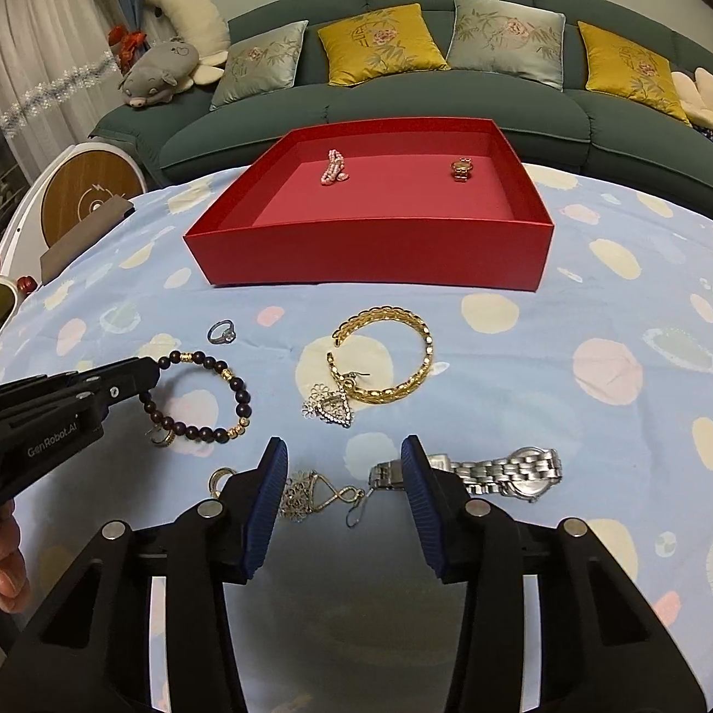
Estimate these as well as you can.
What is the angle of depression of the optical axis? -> 53°
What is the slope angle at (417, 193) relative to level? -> 0°
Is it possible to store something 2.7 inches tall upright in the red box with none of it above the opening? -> no
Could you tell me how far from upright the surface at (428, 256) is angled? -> 1°
